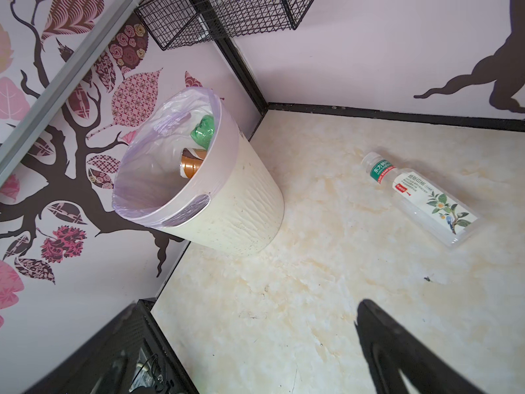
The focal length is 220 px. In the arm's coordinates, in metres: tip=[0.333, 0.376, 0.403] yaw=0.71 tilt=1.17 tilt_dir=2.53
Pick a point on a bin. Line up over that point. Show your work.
Bin: pixel (232, 211)
Spot straight below the gripper: (365, 346)
Offset right in the picture ≈ -0.141 m
Offset up in the picture ≈ 0.186 m
Picture right, in the arm's axes = (cos(yaw), sin(yaw)) = (cos(0.71), sin(0.71)) = (0.758, 0.652)
Picture up, in the arm's axes = (-sin(yaw), cos(yaw)) = (-0.652, 0.758)
Move = offset right × picture right + offset up × picture up = -0.141 × (0.758, 0.652) + 0.186 × (-0.652, 0.758) = (-0.228, 0.049) m
Goal = tip + move = (0.333, 0.376) + (-0.228, 0.049) = (0.105, 0.425) m
Distance to move = √((-0.228)² + 0.049²) = 0.233 m
Already lined up (within 0.02 m)? 0.233 ≥ 0.02, so no
